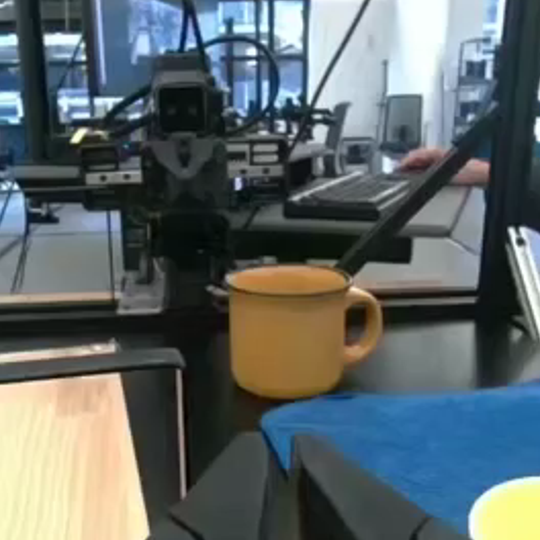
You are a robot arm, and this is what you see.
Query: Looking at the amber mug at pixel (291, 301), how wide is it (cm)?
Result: approximately 13.8cm
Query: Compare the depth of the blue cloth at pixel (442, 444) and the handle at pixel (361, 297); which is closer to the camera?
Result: the blue cloth
